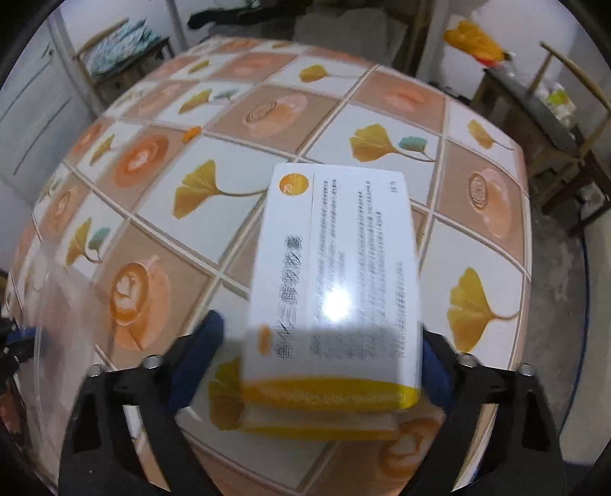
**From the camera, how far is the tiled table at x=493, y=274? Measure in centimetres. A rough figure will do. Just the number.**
12

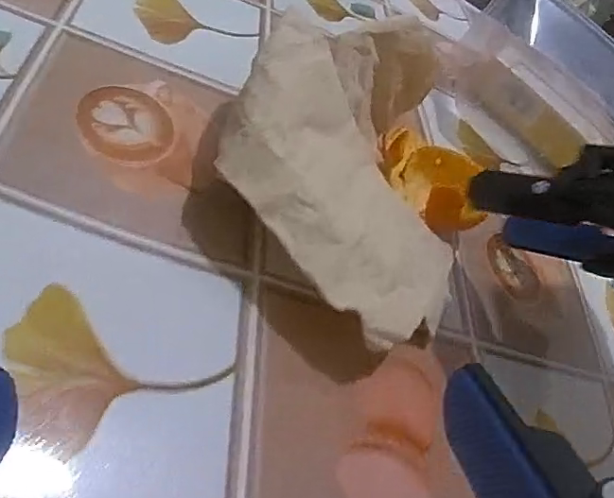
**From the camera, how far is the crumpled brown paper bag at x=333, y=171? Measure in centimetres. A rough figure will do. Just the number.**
20

